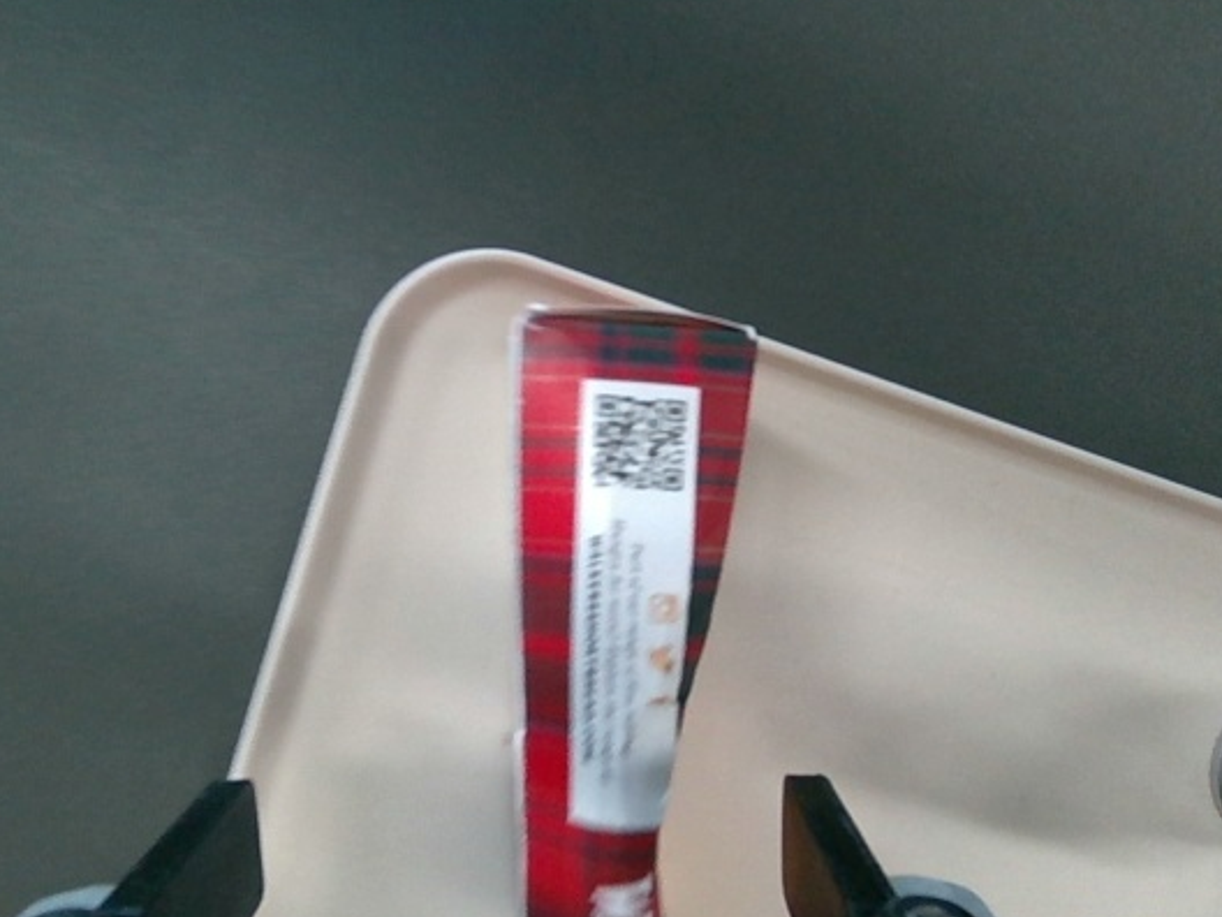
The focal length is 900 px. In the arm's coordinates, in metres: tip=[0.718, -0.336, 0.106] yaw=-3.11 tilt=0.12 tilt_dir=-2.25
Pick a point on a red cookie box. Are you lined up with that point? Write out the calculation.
Red cookie box: pixel (621, 670)
Where the gripper would land: (513, 783)
Gap right in the picture ≈ 0.017 m
Gap up in the picture ≈ 0.027 m
Picture right, in the arm's axes = (cos(yaw), sin(yaw)) = (cos(-3.11), sin(-3.11)) = (-1.000, -0.032)
Picture up, in the arm's axes = (-sin(yaw), cos(yaw)) = (0.032, -1.000)
Move = gap right × picture right + gap up × picture up = 0.017 × (-1.000, -0.032) + 0.027 × (0.032, -1.000) = (-0.016, -0.028) m
Target = tip + move = (0.718, -0.336) + (-0.016, -0.028) = (0.702, -0.364) m
Length of the move = √((-0.016)² + (-0.028)²) = 0.032 m
Lined up (within 0.02 m)? 0.032 ≥ 0.02, so no
